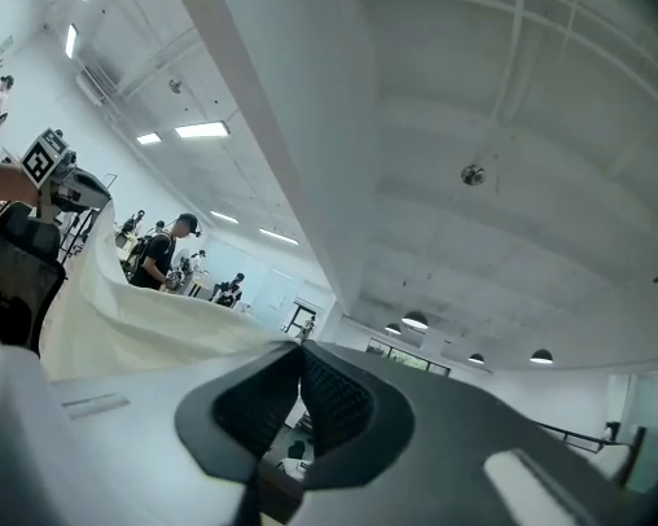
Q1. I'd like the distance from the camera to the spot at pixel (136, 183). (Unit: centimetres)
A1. It's roughly 324.7 cm from the lens.

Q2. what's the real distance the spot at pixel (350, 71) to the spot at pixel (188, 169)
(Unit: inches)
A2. roughly 216.4 in

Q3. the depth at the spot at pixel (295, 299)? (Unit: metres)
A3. Estimated at 5.173 m.

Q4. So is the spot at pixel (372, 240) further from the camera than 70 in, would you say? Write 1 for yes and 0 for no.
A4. 1

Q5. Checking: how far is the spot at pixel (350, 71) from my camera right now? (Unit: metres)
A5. Its depth is about 1.125 m.

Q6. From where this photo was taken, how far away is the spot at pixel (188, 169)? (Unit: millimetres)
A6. Depth: 4399 mm.

